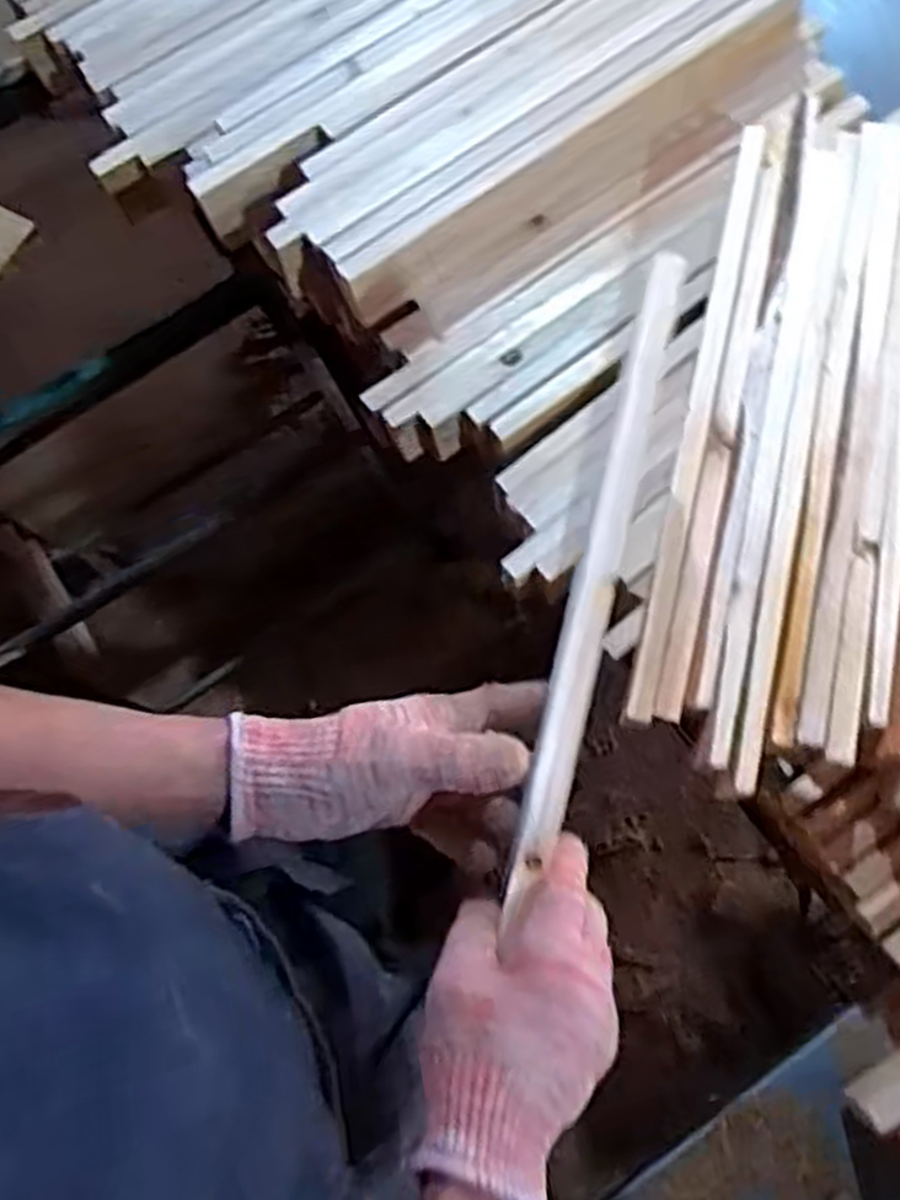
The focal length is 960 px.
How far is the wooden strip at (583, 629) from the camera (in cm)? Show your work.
Edge pixels: (666, 251), (514, 921)
Actual size ≈ 37.5 cm
Size in pixels = √((666 - 514)² + (921 - 251)²) = 687 px
Distance from the camera = focal length · actual size / size in pixels = 960 · 37.5 / 687 = 52.4 cm
